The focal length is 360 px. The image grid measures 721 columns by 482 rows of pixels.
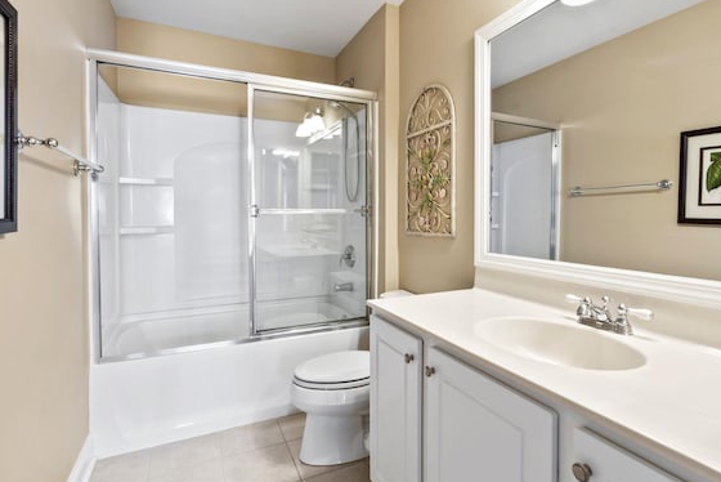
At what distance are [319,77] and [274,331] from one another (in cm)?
214

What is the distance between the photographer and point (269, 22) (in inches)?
102

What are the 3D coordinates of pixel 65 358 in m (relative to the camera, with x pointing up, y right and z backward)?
(-0.47, -1.18, -1.54)

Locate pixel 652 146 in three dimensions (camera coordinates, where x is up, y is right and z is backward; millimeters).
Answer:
(276, 850, -1009)

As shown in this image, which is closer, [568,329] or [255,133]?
[568,329]

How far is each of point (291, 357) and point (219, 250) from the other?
114 cm

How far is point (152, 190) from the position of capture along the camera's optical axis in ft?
9.08

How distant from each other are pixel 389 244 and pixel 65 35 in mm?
1854

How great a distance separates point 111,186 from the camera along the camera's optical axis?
241cm

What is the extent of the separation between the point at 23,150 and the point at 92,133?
0.90 metres

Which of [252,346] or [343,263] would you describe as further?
[343,263]

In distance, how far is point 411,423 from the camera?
1209 millimetres

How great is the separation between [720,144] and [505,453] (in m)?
0.92

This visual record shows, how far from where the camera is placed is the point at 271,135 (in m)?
2.53

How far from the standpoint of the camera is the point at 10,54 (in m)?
0.97

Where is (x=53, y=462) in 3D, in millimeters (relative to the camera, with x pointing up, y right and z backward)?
(-786, -1093, -1393)

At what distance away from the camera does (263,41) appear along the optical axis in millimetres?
2883

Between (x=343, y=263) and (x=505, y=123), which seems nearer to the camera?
(x=505, y=123)

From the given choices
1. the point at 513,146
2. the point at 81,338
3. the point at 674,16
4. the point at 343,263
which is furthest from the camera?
the point at 343,263

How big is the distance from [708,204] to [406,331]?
91 cm

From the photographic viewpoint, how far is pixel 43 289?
1319mm

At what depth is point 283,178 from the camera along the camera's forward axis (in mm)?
2592

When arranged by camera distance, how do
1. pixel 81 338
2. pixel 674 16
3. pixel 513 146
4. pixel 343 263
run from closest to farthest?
pixel 674 16 < pixel 513 146 < pixel 81 338 < pixel 343 263
